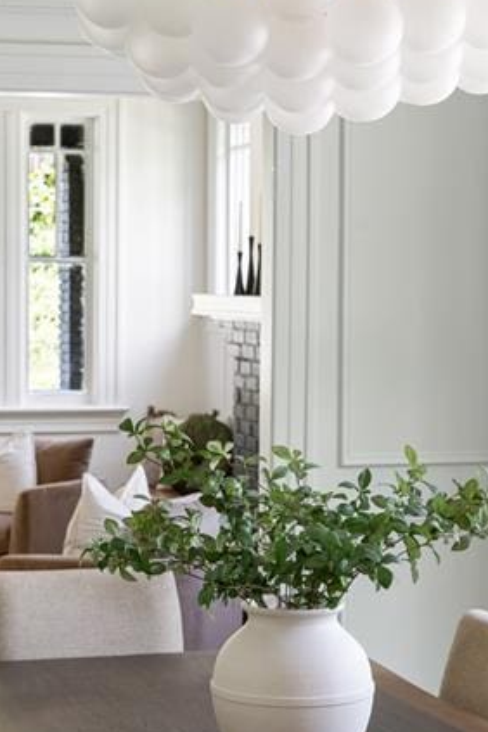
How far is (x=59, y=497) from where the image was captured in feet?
25.1

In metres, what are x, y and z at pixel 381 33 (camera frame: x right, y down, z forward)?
(0.22, -0.53, 2.80)

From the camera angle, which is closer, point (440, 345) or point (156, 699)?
point (156, 699)

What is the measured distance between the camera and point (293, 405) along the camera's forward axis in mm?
5422

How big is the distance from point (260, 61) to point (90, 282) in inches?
273

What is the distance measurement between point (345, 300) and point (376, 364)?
0.23 metres

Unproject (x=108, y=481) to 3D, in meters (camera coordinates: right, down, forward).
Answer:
(-0.74, 0.63, 9.60)

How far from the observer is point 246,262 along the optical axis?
349 inches

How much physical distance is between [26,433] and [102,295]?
1130 mm

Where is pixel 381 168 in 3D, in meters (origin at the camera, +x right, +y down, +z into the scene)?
(0.43, -0.62, 5.49)

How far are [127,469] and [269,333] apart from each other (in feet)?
14.1

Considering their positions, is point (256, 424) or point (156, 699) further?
point (256, 424)

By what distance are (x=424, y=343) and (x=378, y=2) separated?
9.20ft

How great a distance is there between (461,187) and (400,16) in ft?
9.11

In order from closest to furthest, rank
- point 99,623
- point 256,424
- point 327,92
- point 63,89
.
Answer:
point 327,92 → point 99,623 → point 63,89 → point 256,424

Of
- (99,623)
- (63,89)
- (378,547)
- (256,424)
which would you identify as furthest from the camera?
(256,424)

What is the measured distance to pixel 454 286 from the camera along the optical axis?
5568 mm

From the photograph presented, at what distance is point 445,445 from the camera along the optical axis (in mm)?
5561

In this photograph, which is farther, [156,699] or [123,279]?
[123,279]

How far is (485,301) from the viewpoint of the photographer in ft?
18.4

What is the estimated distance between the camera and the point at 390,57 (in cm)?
288

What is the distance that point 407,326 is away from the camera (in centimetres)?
552

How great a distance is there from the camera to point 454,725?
3101 millimetres
